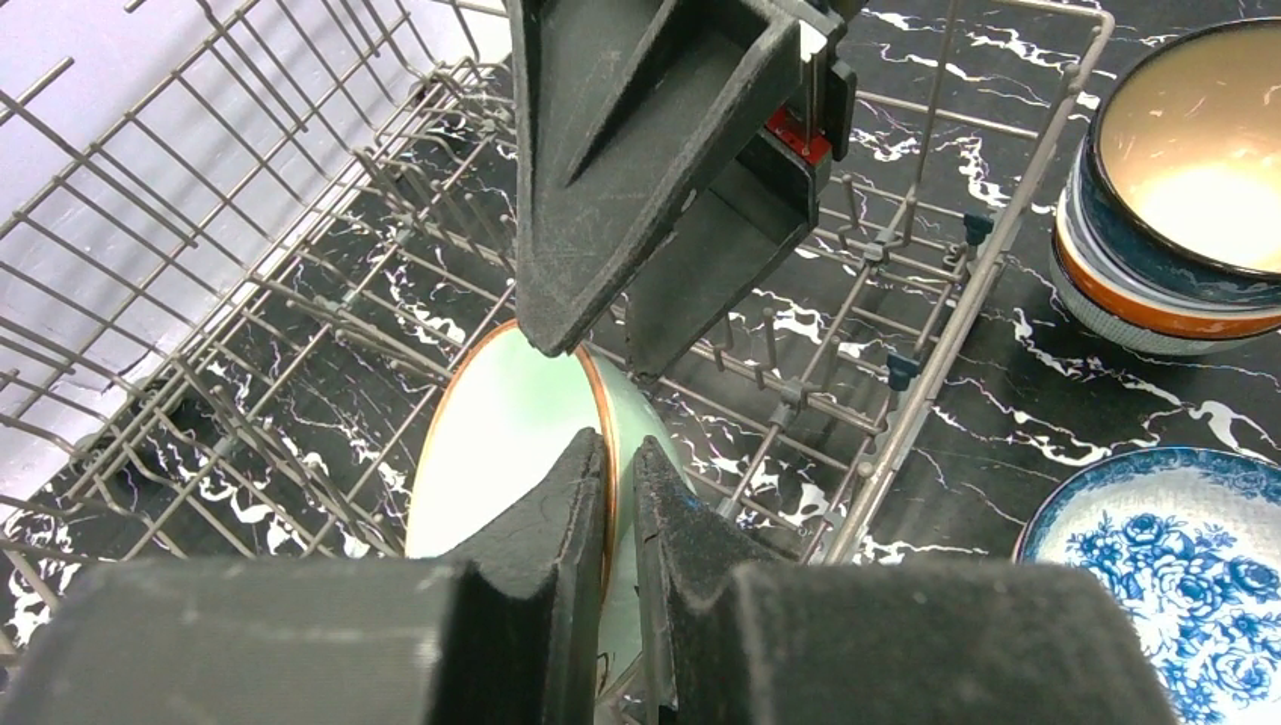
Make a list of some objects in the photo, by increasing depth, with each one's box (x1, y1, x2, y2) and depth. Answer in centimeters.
- blue floral plate: [1014, 447, 1281, 725], 26.9 cm
- dark blue bowl: [1079, 18, 1281, 305], 28.0 cm
- orange rimmed bowl: [1051, 187, 1281, 355], 29.8 cm
- metal dish rack: [0, 0, 1113, 668], 51.9 cm

